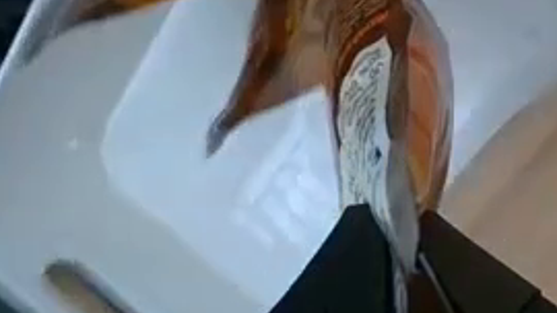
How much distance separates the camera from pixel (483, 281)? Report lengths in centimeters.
Roughly 7.7 centimeters from the viewpoint.
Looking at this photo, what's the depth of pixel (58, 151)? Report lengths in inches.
Roughly 11.6 inches from the viewpoint.
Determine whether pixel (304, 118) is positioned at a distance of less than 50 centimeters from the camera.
Yes
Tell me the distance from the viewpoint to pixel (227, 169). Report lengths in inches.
Approximately 11.7 inches.
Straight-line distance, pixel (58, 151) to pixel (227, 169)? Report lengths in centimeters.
Somewhere around 7.3 centimeters.
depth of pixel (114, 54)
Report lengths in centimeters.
Roughly 28.0 centimeters from the viewpoint.
